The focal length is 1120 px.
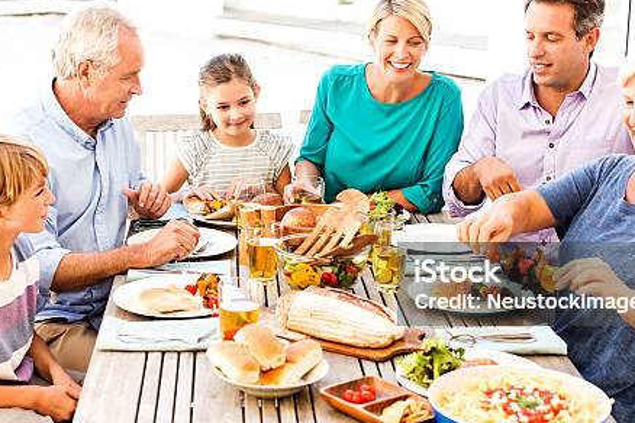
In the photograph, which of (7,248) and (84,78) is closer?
(7,248)

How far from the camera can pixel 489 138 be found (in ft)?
10.8

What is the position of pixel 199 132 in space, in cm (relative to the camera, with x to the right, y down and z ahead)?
(-36, -24, 346)

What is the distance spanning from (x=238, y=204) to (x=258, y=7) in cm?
913

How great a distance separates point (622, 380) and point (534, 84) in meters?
1.13

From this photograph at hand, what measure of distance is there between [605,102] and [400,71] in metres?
0.61

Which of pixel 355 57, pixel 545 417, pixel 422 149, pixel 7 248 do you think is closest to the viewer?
pixel 545 417

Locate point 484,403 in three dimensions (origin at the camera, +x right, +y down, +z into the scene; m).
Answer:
(0.25, 0.29, 1.72)

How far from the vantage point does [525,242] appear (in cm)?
301

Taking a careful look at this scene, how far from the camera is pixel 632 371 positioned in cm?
237

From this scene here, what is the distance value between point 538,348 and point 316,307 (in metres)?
0.43

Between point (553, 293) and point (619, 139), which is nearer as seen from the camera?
point (553, 293)

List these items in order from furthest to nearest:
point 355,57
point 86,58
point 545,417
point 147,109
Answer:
point 355,57 → point 147,109 → point 86,58 → point 545,417

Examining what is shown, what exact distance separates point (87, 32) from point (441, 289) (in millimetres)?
1141

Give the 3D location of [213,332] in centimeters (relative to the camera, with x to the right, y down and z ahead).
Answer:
(-20, 24, 220)

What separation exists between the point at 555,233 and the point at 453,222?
353 millimetres

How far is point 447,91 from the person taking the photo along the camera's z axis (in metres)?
3.48

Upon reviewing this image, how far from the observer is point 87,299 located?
113 inches

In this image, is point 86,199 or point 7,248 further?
point 86,199

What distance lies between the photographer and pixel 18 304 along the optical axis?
2.43 metres

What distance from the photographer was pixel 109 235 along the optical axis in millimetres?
2963

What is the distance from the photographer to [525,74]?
10.8 feet

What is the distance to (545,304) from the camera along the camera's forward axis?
240 cm
